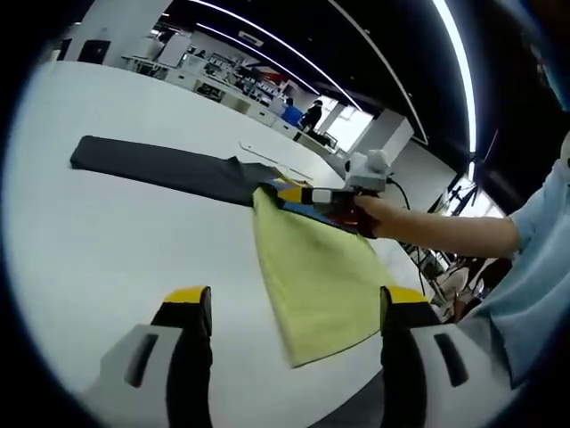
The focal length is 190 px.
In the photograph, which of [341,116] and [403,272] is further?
[341,116]

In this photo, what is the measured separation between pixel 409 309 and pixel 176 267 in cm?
18.3

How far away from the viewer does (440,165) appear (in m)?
3.714

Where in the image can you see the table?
[98,250]

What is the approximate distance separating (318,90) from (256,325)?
7.233 m

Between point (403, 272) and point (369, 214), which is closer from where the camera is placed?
point (369, 214)

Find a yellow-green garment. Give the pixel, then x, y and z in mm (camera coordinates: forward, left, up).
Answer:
(313, 272), at (260, -29, -91)

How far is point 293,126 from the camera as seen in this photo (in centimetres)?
252.5

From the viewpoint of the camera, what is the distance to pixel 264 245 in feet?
0.791

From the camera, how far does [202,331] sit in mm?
68

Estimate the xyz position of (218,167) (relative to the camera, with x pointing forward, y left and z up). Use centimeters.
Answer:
(32.9, 14.3, 8.0)

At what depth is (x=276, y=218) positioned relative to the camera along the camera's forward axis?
312mm

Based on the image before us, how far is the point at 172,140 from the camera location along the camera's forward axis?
299 millimetres

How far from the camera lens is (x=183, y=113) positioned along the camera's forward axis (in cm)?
44.1

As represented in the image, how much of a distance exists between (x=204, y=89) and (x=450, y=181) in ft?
21.291

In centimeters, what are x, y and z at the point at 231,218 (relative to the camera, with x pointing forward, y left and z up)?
(24.7, 8.6, -1.3)

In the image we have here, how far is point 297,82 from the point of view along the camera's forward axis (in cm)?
565.0

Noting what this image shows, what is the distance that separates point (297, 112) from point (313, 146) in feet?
2.076

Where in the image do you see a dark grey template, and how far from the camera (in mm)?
[169,166], 240 mm

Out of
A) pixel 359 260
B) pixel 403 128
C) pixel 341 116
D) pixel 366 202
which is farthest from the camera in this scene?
pixel 341 116
